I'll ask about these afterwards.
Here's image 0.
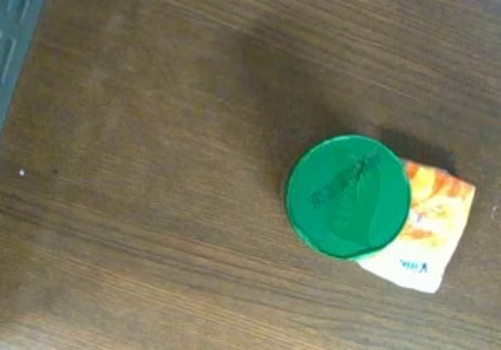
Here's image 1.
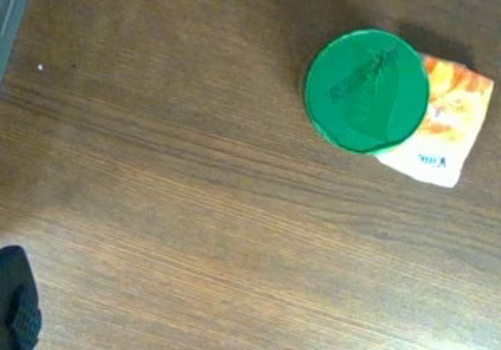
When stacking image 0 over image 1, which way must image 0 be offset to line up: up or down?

Up.

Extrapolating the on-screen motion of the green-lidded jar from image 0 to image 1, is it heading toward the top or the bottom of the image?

The top.

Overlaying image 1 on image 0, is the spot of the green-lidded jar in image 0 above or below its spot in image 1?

Below.

